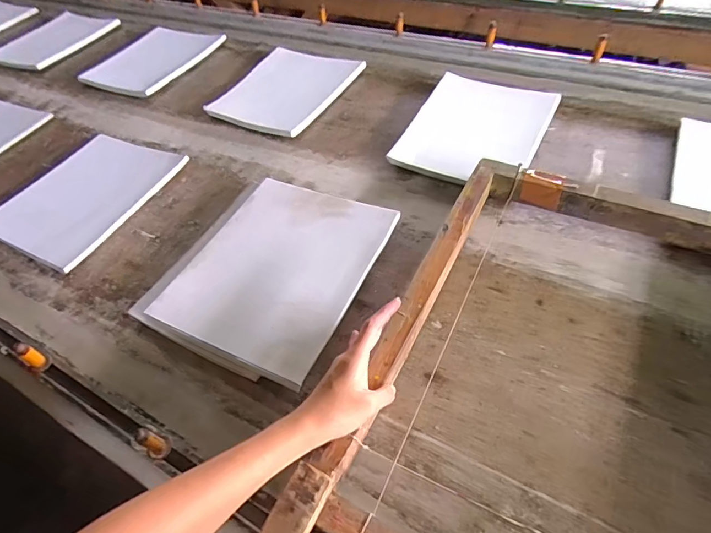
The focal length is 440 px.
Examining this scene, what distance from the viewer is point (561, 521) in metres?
0.387

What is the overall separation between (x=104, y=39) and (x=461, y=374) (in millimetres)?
1272

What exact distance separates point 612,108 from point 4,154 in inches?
44.51

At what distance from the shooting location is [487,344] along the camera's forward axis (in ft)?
1.639

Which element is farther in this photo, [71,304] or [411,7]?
[411,7]

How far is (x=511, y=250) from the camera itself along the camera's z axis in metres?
0.589

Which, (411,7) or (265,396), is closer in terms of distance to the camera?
(265,396)

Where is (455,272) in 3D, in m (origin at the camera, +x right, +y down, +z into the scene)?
(0.125, 0.007, 0.562)

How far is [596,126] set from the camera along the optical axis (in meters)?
0.751

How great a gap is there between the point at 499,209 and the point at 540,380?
0.847ft

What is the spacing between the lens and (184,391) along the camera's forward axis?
1.567 ft

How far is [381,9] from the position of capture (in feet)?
4.517

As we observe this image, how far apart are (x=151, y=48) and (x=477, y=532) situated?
1.181m

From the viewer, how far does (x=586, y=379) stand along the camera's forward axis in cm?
46.6

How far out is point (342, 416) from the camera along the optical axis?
373mm

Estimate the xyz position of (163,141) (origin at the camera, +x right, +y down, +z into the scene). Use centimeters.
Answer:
(-36.9, -23.9, 81.1)

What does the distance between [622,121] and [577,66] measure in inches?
5.81

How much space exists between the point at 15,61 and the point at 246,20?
1.990ft

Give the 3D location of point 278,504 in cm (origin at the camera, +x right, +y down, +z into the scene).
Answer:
(-6.3, 19.2, 34.8)

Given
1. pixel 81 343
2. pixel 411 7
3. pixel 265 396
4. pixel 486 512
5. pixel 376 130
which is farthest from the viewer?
pixel 411 7

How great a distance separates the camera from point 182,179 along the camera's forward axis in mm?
718

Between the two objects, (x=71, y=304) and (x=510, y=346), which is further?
(x=71, y=304)

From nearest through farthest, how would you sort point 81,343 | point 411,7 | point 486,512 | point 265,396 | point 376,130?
point 486,512 < point 265,396 < point 81,343 < point 376,130 < point 411,7
